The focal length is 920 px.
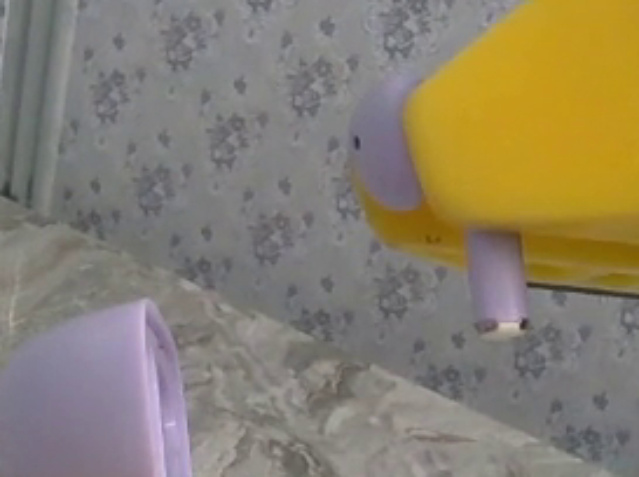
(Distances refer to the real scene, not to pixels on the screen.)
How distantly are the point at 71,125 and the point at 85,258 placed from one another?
0.537 feet

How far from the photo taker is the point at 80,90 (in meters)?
0.814

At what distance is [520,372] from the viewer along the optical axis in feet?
2.373

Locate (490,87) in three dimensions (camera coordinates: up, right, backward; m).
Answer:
(0.013, 0.014, -0.080)

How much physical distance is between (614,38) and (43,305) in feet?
1.972

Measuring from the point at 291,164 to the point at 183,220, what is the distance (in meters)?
0.117

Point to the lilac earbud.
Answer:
(385, 148)

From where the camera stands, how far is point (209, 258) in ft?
2.649

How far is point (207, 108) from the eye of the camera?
0.773 m

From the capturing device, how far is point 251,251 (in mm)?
790

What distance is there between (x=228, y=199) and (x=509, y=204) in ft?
2.336

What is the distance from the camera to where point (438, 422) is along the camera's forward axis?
0.636m

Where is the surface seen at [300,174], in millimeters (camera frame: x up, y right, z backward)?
(51, -16, -756)

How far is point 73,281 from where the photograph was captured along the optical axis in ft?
2.232

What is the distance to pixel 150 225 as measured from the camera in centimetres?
82.2
